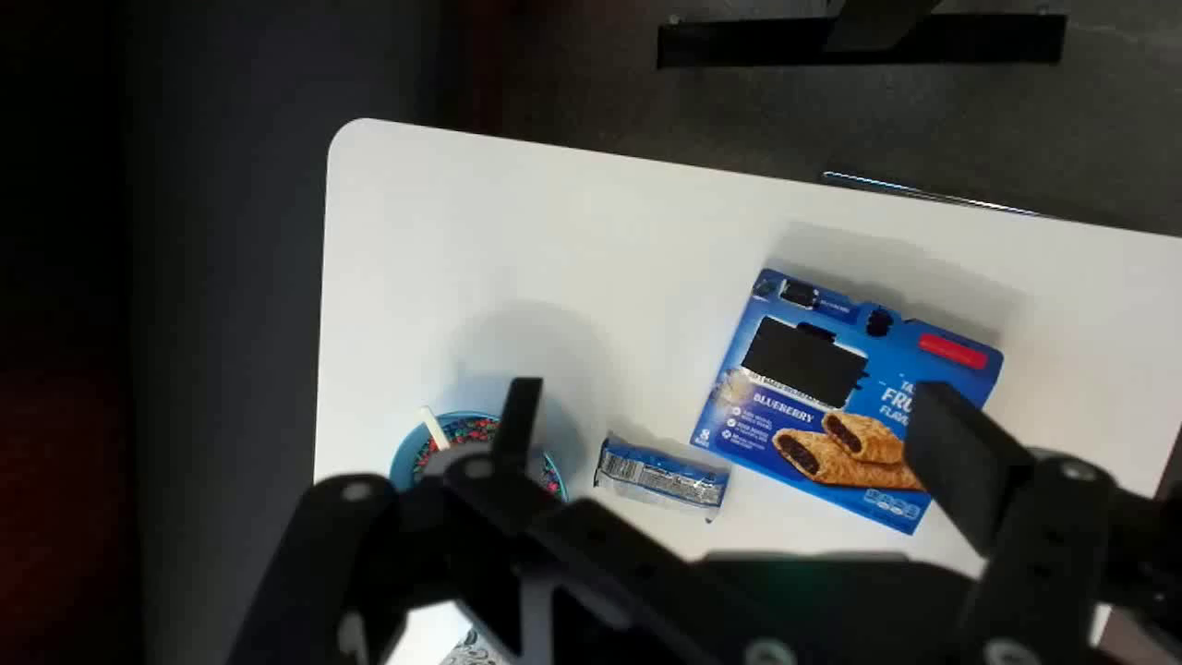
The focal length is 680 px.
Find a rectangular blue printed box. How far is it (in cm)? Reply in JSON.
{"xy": [826, 361], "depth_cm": 54.3}
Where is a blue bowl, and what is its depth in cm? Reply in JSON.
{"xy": [412, 444], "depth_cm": 63.1}
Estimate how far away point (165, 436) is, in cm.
111.3
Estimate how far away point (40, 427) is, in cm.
97.3
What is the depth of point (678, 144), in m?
1.297
